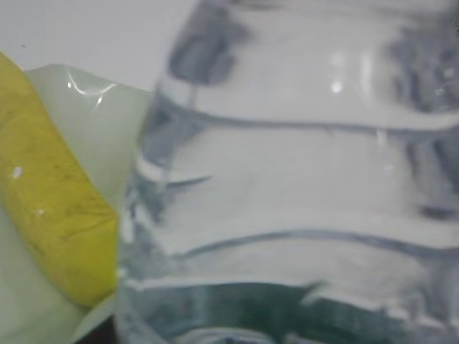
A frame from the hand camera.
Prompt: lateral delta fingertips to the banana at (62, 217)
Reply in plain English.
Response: The left/right gap between the gripper fingers and the banana measures 0.09 metres to the left.

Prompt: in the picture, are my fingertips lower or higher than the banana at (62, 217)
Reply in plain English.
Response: The fingertips are lower in the picture.

